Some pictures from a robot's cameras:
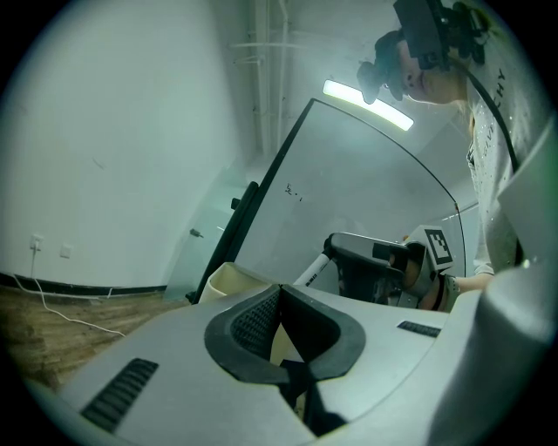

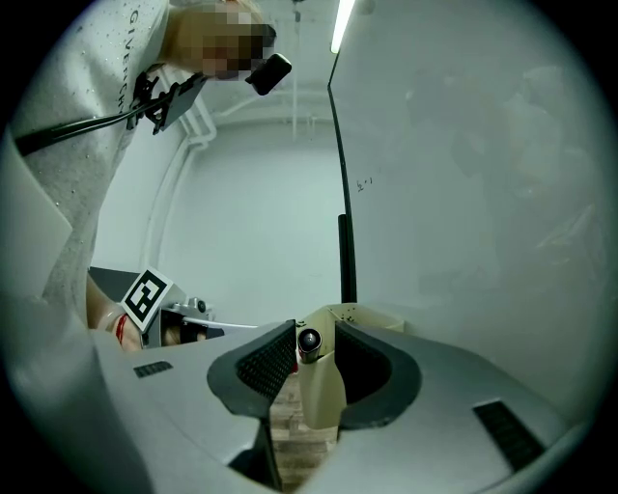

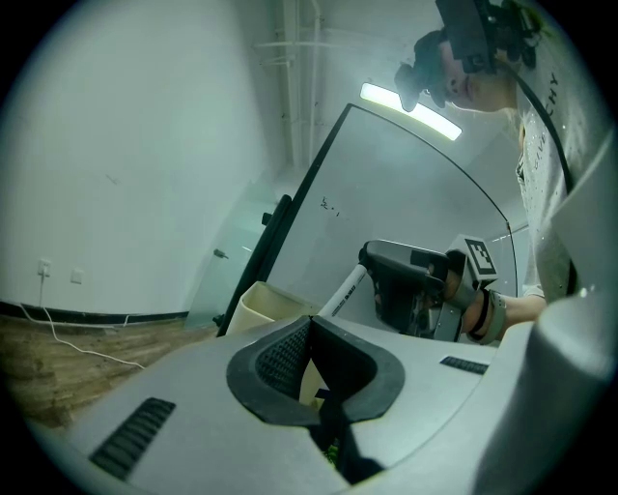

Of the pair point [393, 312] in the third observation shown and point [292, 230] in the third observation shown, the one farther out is point [292, 230] in the third observation shown.
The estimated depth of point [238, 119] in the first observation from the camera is 1.82 m.
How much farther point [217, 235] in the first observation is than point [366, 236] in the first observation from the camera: 2.16 m.
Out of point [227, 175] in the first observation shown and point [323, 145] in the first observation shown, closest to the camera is point [323, 145] in the first observation shown.
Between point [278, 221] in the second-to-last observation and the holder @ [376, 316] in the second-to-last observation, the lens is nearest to the holder @ [376, 316] in the second-to-last observation.
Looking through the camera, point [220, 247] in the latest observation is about 1.94 m away.
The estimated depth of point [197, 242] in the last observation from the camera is 1.51 m.
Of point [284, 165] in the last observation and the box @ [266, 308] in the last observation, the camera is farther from point [284, 165] in the last observation.
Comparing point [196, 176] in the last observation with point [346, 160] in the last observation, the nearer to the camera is point [346, 160] in the last observation.
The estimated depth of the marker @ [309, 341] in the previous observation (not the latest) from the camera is 0.10 m.
